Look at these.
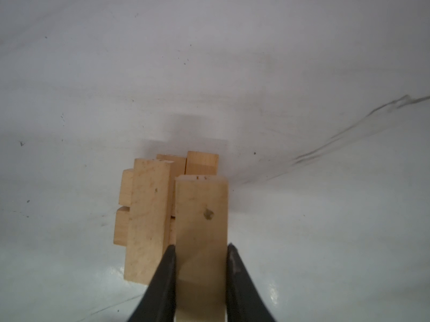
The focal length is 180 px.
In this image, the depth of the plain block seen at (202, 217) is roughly 9 cm.
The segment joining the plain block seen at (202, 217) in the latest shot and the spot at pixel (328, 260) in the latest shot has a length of 13 cm.
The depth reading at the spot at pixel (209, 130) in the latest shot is 15 cm.
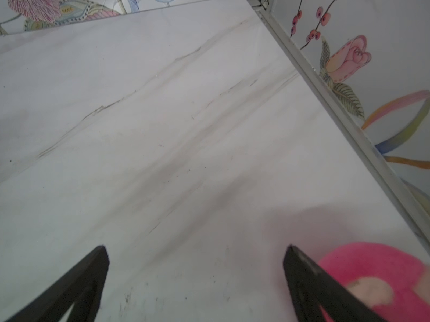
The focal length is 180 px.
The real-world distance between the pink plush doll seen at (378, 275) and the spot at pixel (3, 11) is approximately 62 cm.
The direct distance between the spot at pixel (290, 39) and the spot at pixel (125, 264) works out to 46 cm.
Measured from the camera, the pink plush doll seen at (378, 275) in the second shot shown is 11 cm away.
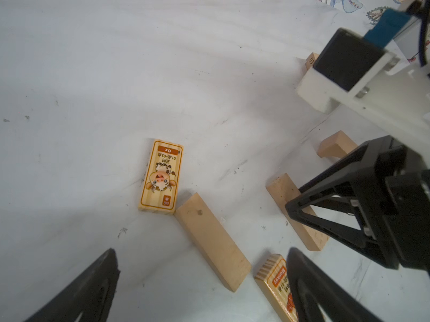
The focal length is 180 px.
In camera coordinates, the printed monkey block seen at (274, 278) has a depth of 16 cm.
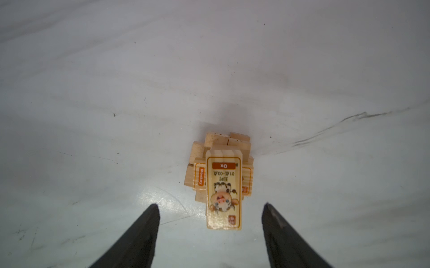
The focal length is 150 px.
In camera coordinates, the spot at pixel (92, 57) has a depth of 21 cm.
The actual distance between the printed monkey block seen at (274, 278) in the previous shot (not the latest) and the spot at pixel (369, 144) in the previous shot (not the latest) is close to 13 cm.
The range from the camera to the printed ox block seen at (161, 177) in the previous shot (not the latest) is 15 cm.
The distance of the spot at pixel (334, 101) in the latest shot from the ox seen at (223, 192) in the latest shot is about 18 cm.
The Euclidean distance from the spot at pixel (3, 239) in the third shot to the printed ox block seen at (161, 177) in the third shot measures 11 cm.
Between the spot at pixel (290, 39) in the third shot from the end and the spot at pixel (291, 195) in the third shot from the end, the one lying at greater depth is the spot at pixel (290, 39) in the third shot from the end.
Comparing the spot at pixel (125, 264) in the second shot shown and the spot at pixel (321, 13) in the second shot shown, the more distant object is the spot at pixel (321, 13) in the second shot shown.
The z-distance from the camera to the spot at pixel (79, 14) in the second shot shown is 33 cm.
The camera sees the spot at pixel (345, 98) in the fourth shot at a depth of 19 cm.
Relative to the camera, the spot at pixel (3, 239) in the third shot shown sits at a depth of 11 cm.
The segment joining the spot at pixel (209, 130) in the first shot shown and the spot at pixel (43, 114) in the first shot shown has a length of 16 cm.
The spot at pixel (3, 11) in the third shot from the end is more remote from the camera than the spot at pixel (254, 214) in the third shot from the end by 10 cm.
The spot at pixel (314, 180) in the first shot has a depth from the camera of 15 cm.
